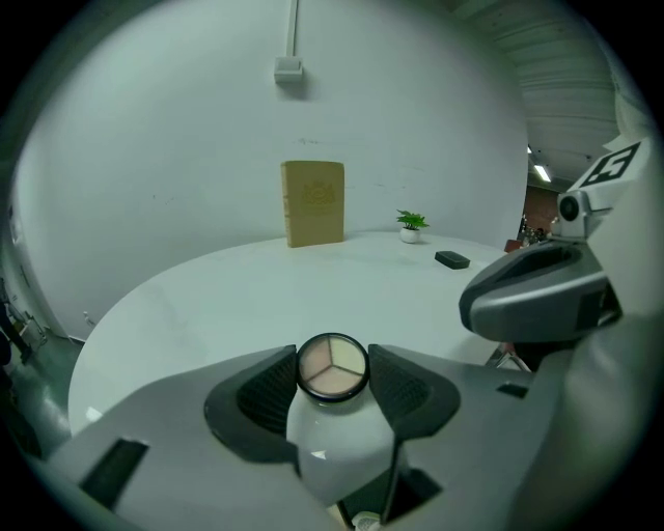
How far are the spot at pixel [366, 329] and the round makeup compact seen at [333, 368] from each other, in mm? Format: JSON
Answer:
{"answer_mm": 89}
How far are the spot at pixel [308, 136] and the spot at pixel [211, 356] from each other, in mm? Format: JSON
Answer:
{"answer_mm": 602}
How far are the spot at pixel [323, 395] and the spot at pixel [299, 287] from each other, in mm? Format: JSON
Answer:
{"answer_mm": 185}
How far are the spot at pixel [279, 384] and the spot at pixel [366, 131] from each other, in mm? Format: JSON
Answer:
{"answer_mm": 680}
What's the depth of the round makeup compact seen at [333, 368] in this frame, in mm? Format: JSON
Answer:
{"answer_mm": 90}
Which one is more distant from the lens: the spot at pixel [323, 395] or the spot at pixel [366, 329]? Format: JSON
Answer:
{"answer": "spot at pixel [366, 329]"}
